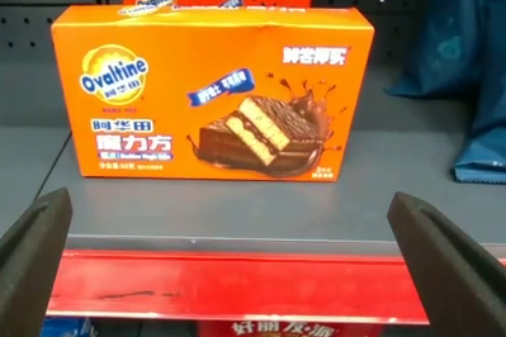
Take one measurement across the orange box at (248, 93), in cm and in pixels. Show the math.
Real size ≈ 17.0 cm
Edge pixels: (64, 90), (358, 95)
Apparent size = √((358 − 64)² + (95 − 90)²) = 294 px
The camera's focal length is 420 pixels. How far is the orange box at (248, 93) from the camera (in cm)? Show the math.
Depth = focal length × real size ÷ apparent size = 420 × 17.0 ÷ 294 = 24.3 cm
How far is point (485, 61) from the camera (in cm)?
30.7
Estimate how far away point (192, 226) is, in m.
0.24
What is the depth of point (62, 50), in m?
0.23
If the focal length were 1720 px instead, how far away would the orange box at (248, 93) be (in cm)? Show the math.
Depth = focal length × real size ÷ apparent size = 1720 × 17.0 ÷ 294 = 99.5 cm
